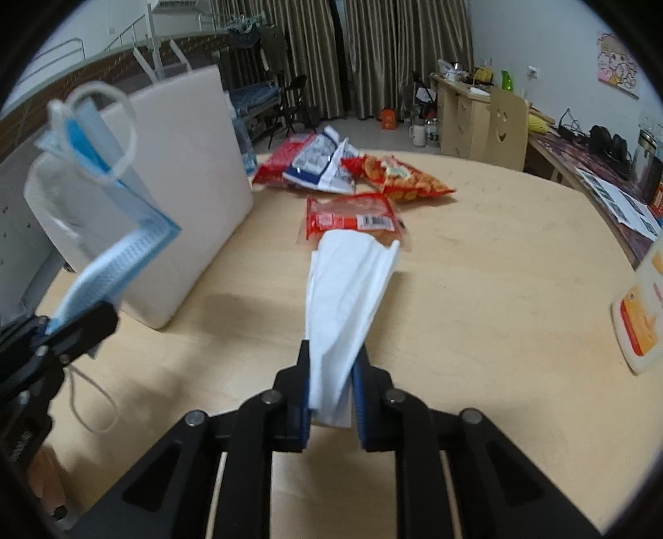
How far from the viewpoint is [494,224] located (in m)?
0.21

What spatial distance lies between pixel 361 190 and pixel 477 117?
1.28m

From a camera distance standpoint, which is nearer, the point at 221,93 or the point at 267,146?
the point at 221,93

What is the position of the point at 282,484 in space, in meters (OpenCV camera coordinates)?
(-0.025, 0.104, 0.098)

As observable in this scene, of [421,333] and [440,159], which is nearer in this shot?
[421,333]

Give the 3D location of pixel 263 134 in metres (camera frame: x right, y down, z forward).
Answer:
(-0.879, -1.909, 2.796)

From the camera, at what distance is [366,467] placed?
102 mm

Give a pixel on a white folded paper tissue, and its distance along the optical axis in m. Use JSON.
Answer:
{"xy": [352, 290], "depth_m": 0.117}

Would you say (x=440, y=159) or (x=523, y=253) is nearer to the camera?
(x=523, y=253)

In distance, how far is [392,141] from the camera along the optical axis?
2.24m

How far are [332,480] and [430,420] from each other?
0.07 metres

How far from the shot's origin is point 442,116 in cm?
170.7

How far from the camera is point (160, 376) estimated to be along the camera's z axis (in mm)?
142

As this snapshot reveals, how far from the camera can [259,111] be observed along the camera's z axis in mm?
2374

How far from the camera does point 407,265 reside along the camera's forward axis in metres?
0.18

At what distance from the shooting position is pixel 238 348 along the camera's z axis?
15.4 centimetres

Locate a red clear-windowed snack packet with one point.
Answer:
[352, 215]

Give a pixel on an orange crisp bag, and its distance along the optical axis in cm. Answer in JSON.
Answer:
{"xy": [401, 178], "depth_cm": 21.7}

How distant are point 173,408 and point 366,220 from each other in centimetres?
19.2

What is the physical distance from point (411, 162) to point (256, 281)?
0.823ft
